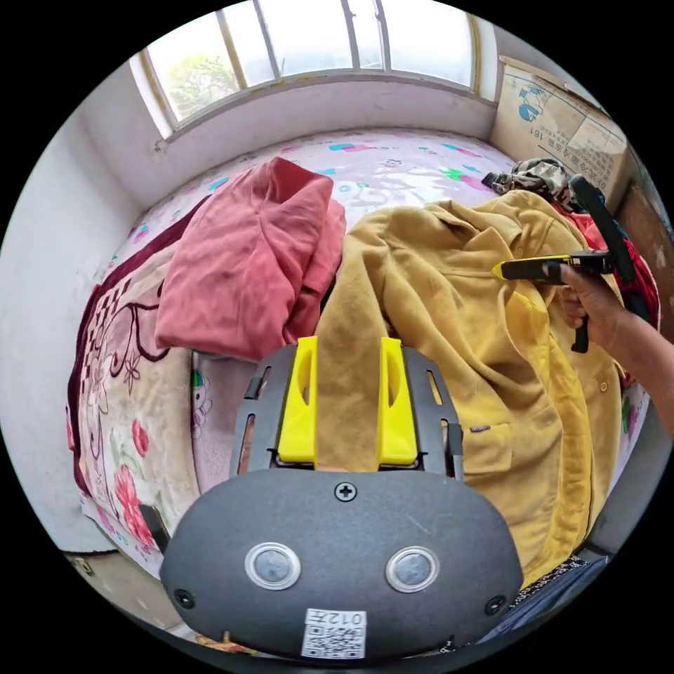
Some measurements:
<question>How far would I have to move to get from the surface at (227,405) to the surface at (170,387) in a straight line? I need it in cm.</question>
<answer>12.9 centimeters</answer>
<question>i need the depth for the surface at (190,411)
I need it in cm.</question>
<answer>28.2 centimeters</answer>
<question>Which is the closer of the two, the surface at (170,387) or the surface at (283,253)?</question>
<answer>the surface at (283,253)</answer>
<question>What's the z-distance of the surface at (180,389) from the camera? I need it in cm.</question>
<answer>28.1 centimeters</answer>
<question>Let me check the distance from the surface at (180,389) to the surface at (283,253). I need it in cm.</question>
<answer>29.9 centimeters</answer>
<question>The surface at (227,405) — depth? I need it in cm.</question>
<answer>29.0 centimeters</answer>
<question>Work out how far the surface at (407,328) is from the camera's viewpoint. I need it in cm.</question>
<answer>23.3 centimeters</answer>
